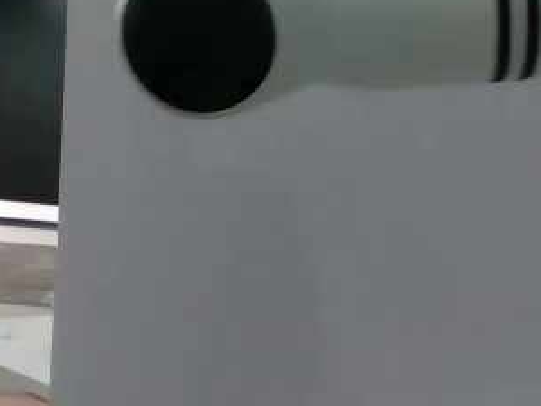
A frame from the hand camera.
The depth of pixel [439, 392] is 76cm.
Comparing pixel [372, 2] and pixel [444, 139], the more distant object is pixel [444, 139].
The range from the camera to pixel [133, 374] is 79cm.
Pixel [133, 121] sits 77cm from the camera.
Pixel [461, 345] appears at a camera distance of 76cm.
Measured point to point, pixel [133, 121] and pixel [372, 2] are 34cm apart.
